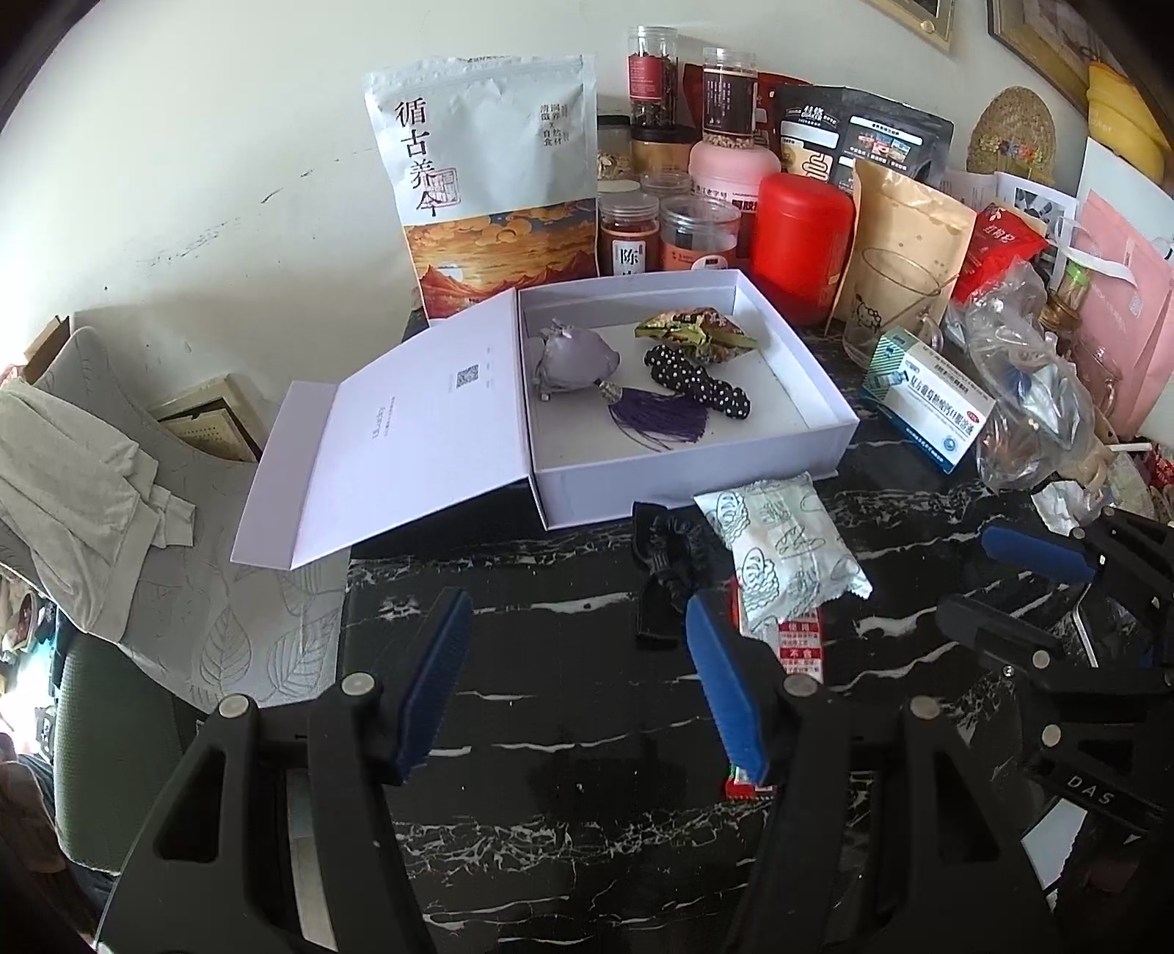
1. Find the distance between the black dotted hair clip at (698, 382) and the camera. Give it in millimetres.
348 millimetres
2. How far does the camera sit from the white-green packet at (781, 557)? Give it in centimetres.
23.0 centimetres
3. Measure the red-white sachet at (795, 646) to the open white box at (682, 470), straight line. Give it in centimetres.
13.1 centimetres
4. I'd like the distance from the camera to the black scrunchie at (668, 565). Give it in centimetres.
26.9 centimetres
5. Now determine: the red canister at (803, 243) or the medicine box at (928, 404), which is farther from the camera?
The red canister
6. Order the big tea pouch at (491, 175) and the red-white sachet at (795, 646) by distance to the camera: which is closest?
The red-white sachet
